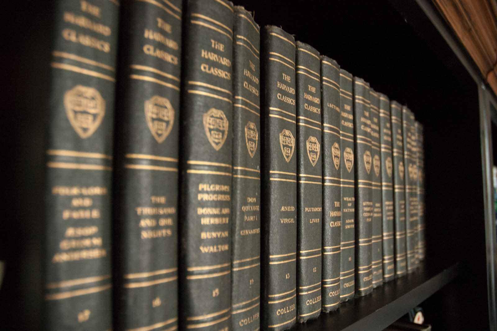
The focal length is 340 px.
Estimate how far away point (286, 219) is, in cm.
23.3
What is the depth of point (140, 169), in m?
0.16
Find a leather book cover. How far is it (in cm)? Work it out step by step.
Position in the image: (309, 183)
Edges: (307, 45), (309, 318)
Span in the image = √((309 − 307)² + (318 − 45)²) = 273 px
Real span ≈ 20.3 cm
Distance = focal length × real span / span in the image = 340 × 20.3 / 273 = 25.3 cm
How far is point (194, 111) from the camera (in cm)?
18.2
